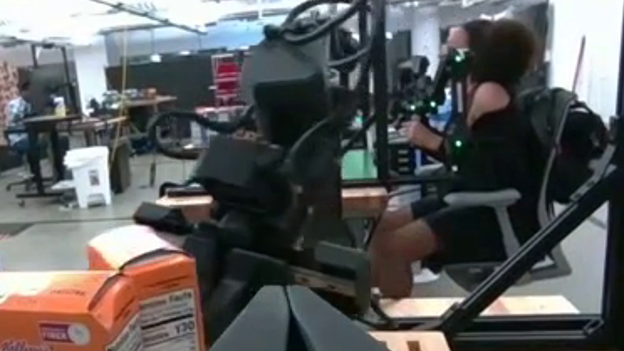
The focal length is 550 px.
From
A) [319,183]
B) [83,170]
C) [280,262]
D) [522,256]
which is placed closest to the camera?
[280,262]

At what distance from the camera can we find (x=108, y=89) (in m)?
4.990

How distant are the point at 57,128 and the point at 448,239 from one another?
414.6 cm

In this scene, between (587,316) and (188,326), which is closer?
(188,326)

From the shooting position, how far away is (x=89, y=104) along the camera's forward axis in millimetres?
4979

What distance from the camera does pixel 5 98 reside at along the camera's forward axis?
15.532 ft

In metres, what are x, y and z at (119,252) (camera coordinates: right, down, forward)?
(-0.097, 0.039, 0.264)

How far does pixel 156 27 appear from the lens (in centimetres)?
491.1

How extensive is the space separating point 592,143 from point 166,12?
3.832 meters

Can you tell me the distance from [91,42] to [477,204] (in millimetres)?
4132

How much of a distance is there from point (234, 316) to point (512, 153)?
1744mm

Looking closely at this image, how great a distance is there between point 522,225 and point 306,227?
1.740 m

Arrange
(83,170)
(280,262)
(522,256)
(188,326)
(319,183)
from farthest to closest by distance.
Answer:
(83,170)
(522,256)
(319,183)
(280,262)
(188,326)

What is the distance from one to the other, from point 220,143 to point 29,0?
16.704 ft

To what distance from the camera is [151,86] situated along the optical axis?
5050mm

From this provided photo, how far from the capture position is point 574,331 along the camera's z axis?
0.746m

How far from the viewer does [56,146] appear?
15.948 feet

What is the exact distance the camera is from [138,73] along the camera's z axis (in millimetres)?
5003

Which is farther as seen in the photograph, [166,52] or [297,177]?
[166,52]

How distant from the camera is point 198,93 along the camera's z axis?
16.806 ft

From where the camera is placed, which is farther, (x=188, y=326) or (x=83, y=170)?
(x=83, y=170)

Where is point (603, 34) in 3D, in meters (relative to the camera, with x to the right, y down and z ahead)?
(2.360, -1.143, 4.882)

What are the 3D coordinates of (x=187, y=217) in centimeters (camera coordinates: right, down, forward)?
(-9.9, 3.3, 42.1)
